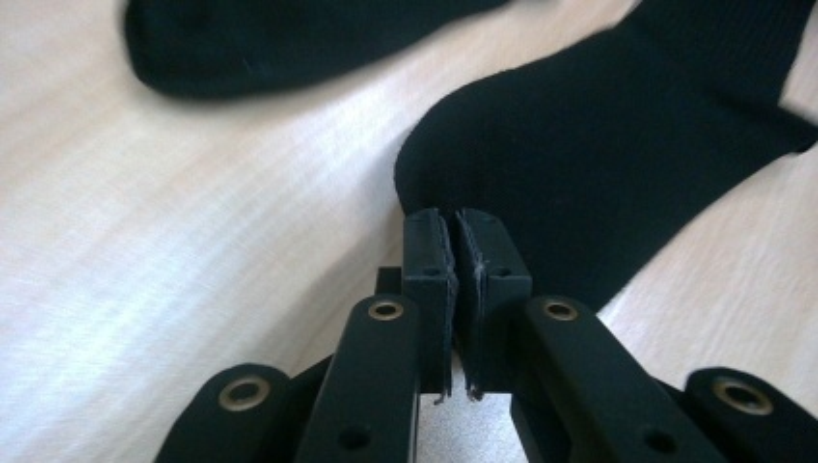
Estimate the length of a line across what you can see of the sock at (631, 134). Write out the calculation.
Physical size ≈ 8.1 cm
Endpoints: (565, 49), (694, 215)
Apparent size = sqrt((694 - 565)^2 + (215 - 49)^2) = 210 px
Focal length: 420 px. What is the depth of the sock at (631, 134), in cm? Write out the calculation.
Distance = focal length * physical size / apparent size = 420 * 8.1 / 210 = 16.2 cm
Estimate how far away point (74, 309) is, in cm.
10.4
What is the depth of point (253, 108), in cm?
13.6
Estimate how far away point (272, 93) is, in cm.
13.9
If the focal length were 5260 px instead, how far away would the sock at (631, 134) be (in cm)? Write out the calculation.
Distance = focal length * physical size / apparent size = 5260 * 8.1 / 210 = 202.9 cm
